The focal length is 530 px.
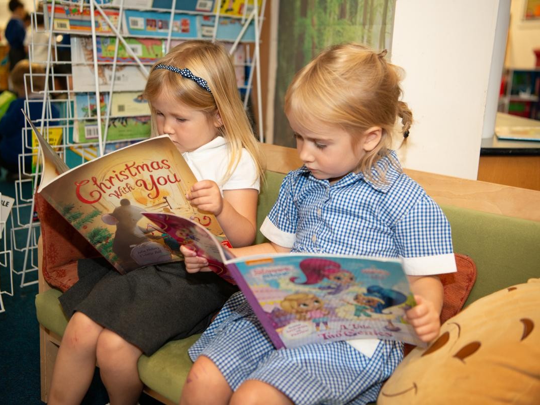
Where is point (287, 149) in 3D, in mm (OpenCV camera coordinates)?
(50, -152, 1535)

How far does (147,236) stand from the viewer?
1.24 meters

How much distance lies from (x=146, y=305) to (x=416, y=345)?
0.59 meters

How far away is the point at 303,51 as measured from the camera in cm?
231

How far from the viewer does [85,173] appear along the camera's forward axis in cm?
111

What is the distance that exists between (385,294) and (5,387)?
1302mm

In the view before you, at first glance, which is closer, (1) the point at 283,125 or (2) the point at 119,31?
(2) the point at 119,31

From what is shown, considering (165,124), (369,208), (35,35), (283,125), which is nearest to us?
(369,208)

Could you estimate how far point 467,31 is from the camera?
4.52ft

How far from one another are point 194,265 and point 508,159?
1165 millimetres

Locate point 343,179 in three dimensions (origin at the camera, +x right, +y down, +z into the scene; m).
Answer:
(0.16, -0.05, 1.13)

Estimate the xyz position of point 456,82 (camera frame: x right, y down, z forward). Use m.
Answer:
(0.49, -0.31, 1.41)

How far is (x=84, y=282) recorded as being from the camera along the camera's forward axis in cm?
133

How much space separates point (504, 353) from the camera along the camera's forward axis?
83cm

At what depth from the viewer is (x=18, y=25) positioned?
5695 mm

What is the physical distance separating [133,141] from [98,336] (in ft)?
3.72

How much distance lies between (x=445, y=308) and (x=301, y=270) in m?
0.44

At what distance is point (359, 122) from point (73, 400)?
89 cm

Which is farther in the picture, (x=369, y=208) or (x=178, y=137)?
(x=178, y=137)

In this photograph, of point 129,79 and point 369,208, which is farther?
point 129,79

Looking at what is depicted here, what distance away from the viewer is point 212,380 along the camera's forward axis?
1.01 meters

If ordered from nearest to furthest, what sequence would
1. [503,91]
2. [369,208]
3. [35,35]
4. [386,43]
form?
[369,208] → [386,43] → [35,35] → [503,91]

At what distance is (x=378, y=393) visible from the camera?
1.02m
